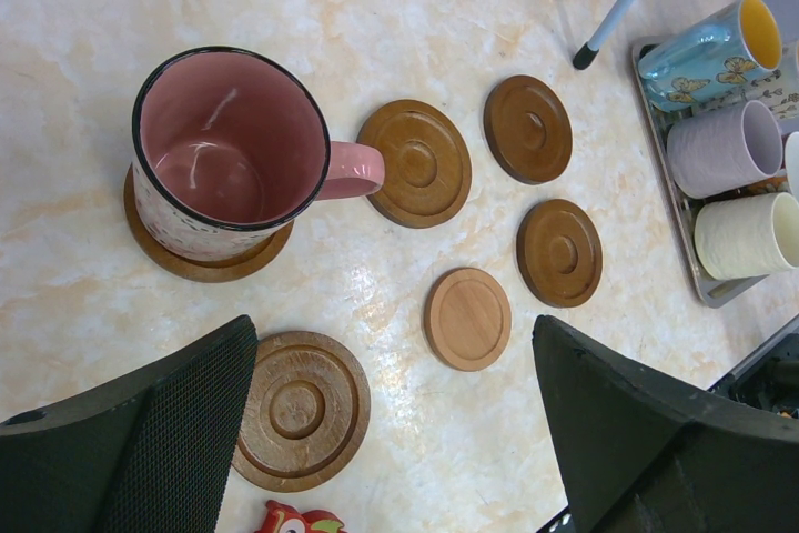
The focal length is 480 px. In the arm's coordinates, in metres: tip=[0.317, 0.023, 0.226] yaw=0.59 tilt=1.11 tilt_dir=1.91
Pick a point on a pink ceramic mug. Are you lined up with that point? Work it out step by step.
Pink ceramic mug: at (238, 161)
Going straight down, the gripper lands at: (261, 341)
Error right in the picture ≈ -0.026 m
Error up in the picture ≈ 0.122 m
Picture right, in the arm's axes = (cos(yaw), sin(yaw)) = (cos(0.59), sin(0.59)) = (0.831, 0.556)
Picture up, in the arm's axes = (-sin(yaw), cos(yaw)) = (-0.556, 0.831)
Move = error right * picture right + error up * picture up = -0.026 * (0.831, 0.556) + 0.122 * (-0.556, 0.831) = (-0.089, 0.087) m
Goal = tip + move = (0.317, 0.023) + (-0.089, 0.087) = (0.228, 0.110) m
Length of the move = sqrt((-0.089)^2 + 0.087^2) = 0.124 m
Lined up (within 0.02 m)? 0.124 >= 0.02, so no
